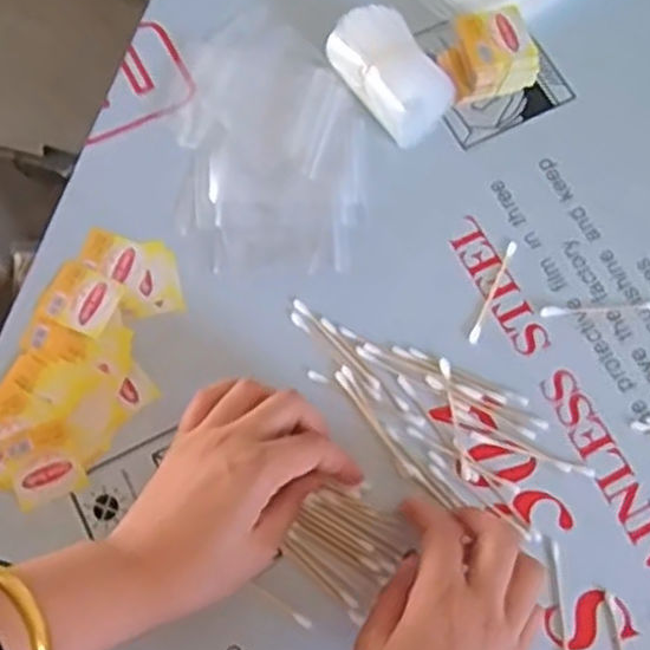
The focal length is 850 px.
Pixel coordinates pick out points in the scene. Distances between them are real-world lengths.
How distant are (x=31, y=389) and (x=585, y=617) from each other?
0.34 m

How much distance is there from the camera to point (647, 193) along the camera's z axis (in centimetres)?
55.7

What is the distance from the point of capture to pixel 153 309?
0.51 metres

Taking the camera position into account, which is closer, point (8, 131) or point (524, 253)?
point (524, 253)

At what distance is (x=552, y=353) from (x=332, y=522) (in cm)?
16.7

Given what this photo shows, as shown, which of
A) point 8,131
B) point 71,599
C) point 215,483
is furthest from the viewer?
point 8,131

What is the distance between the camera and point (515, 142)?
0.56m

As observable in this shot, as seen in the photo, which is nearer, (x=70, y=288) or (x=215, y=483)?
(x=215, y=483)

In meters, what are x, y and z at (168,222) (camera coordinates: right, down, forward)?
(-0.098, -0.064, 0.531)

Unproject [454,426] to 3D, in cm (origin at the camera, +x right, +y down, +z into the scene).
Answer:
(7.5, 5.9, 50.0)

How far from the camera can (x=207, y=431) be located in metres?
0.45

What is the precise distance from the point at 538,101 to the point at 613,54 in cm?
6.4

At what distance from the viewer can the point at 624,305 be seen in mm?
531

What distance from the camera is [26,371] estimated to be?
0.50 meters

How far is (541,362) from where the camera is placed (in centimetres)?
51.7

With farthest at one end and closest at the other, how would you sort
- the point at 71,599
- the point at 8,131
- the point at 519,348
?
the point at 8,131, the point at 519,348, the point at 71,599

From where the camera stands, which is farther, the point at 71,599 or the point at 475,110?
the point at 475,110

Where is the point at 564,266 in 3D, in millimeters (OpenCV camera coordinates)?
(150, -37, 536)

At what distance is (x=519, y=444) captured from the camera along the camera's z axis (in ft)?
1.64

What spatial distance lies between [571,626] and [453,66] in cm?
35.4

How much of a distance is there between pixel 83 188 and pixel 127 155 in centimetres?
3.5

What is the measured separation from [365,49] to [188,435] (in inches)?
10.33

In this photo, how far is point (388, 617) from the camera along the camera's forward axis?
419mm
